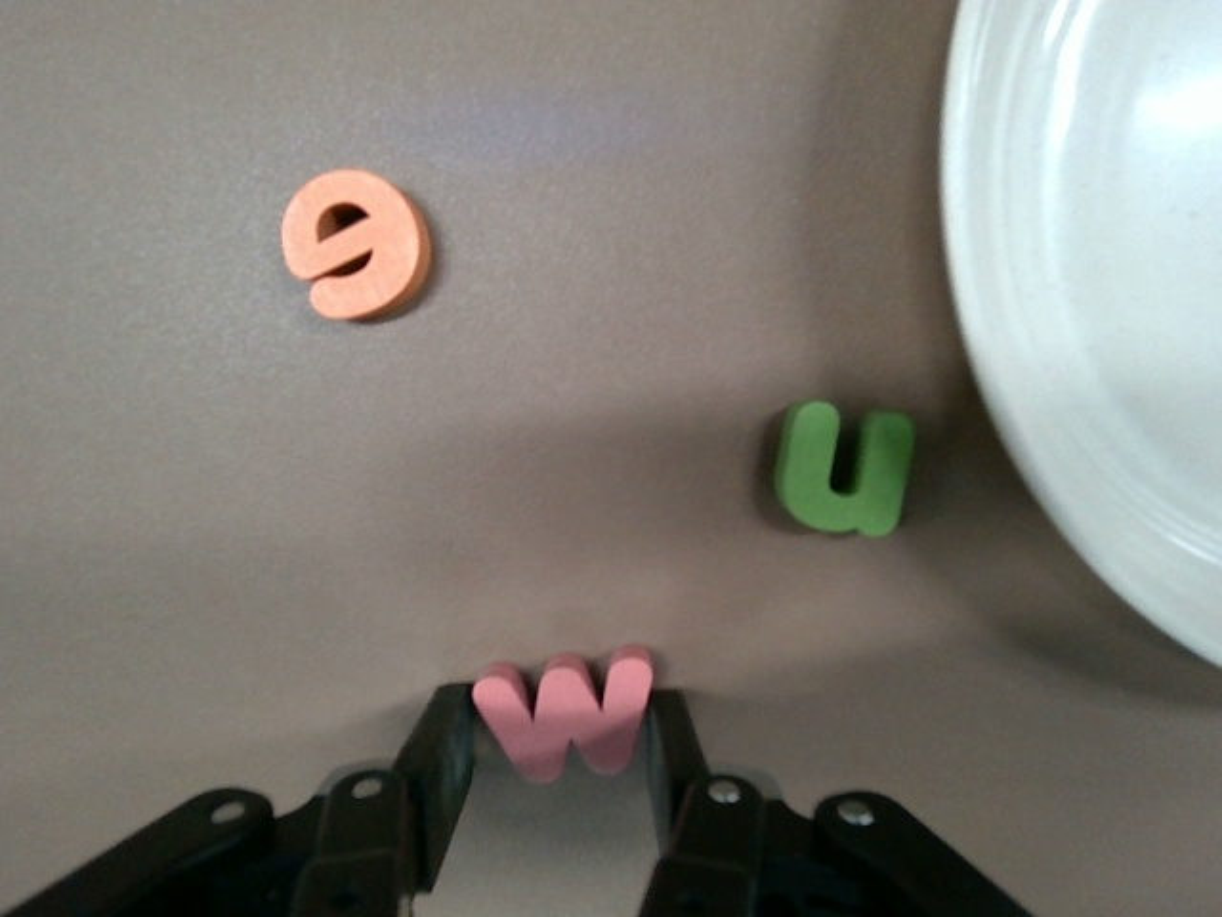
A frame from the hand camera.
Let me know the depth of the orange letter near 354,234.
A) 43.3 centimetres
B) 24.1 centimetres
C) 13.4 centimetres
C) 13.4 centimetres
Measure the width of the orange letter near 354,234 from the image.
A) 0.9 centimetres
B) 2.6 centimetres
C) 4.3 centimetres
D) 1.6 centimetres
B) 2.6 centimetres
